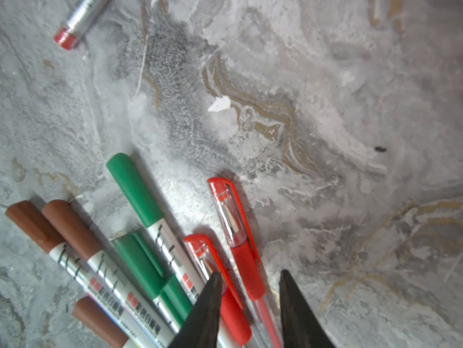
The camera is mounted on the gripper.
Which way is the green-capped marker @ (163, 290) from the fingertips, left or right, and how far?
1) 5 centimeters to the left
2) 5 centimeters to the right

1

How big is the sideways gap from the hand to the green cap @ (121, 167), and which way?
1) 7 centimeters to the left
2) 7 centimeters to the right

1

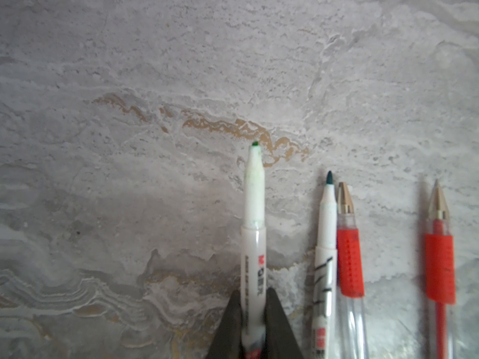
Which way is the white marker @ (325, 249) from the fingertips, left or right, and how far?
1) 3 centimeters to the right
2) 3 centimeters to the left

1

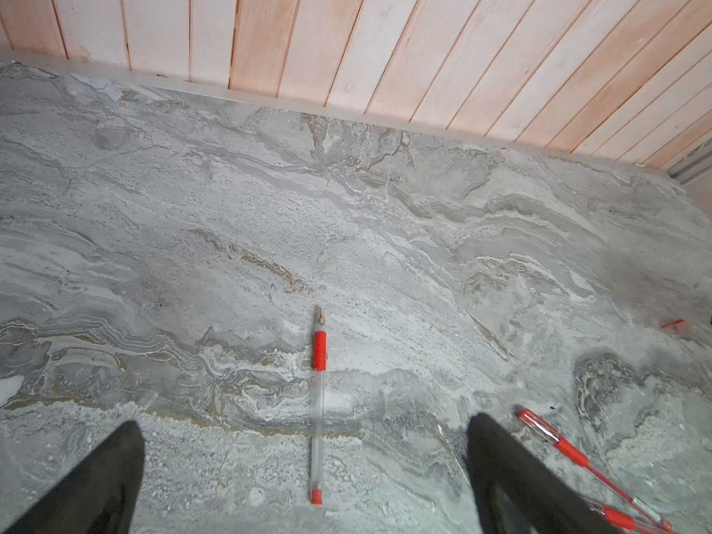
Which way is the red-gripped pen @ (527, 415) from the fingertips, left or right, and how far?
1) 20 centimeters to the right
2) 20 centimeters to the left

1

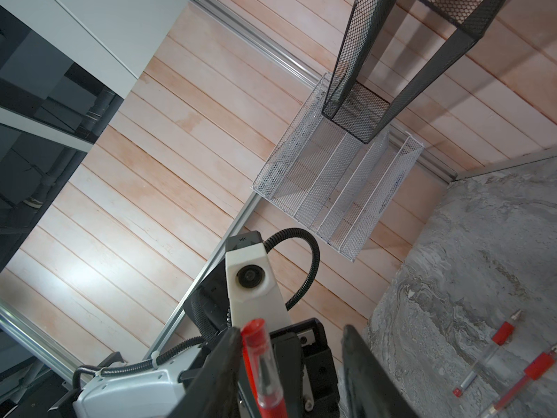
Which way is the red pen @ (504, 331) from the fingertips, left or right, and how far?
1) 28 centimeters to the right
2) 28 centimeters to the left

1

